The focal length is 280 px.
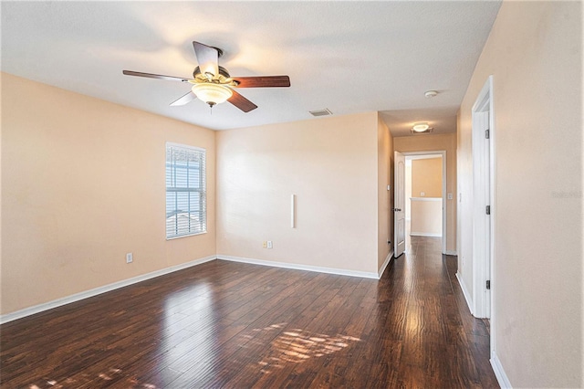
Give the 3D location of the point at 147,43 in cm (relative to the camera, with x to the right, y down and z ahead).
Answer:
(-116, -121, 227)

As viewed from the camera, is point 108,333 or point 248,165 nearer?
point 108,333

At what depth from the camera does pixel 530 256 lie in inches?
54.7

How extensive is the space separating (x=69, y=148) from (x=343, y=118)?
3664 millimetres

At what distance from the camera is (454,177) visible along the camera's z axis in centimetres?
560

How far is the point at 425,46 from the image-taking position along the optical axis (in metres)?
2.31

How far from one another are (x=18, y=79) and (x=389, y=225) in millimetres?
5624

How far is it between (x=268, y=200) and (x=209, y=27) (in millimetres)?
3299

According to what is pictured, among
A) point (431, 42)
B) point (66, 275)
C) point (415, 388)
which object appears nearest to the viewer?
point (415, 388)

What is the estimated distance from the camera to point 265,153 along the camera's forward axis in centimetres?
508

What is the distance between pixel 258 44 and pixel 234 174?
10.9 feet

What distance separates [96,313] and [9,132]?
2043mm

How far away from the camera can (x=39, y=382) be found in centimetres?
190

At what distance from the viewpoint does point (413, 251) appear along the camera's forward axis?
620 cm

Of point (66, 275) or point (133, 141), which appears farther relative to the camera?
point (133, 141)

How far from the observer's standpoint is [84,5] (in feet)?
6.00

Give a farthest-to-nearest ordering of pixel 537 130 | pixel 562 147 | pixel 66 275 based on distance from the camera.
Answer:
pixel 66 275
pixel 537 130
pixel 562 147

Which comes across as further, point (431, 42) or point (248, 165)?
point (248, 165)

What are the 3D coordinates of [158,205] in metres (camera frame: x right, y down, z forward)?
(-2.10, 0.16, 4.43)

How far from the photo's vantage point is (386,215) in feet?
16.6

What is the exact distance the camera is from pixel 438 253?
19.5ft

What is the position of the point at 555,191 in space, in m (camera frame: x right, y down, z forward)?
(1.06, -0.01, 1.14)

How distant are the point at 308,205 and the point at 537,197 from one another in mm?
3524
